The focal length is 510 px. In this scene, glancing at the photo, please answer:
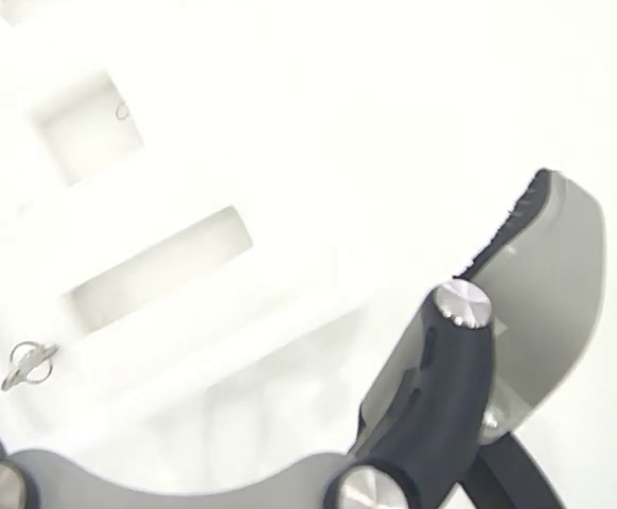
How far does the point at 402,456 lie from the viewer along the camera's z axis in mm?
75

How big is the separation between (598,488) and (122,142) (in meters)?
0.309

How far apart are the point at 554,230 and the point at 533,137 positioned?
9.30 inches

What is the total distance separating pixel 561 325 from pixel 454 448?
0.105 feet

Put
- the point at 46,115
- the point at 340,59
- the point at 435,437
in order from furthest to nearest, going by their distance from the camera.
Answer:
the point at 340,59, the point at 46,115, the point at 435,437

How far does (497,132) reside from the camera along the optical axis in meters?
0.304

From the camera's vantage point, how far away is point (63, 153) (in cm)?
24.3

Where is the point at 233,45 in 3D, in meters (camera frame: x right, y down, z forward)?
(-0.039, -0.111, 0.254)

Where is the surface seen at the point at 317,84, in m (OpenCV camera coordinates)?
(0.005, -0.099, 0.289)

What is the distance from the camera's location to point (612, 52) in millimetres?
314

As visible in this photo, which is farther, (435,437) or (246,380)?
(246,380)

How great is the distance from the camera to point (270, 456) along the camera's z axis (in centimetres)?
28.1

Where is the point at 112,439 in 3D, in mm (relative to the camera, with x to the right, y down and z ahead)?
(-94, 89, 249)

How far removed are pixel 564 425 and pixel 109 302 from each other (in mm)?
247

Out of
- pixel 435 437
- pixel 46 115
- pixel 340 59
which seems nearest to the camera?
pixel 435 437

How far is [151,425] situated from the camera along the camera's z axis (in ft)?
0.828

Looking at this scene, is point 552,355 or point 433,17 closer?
point 552,355

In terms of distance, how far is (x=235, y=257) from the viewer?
25.8cm

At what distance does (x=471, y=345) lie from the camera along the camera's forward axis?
8.7 centimetres

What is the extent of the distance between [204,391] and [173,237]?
0.250 feet

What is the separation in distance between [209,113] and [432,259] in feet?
0.474

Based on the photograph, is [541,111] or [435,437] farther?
[541,111]

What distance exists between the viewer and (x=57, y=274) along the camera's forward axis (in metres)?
0.241
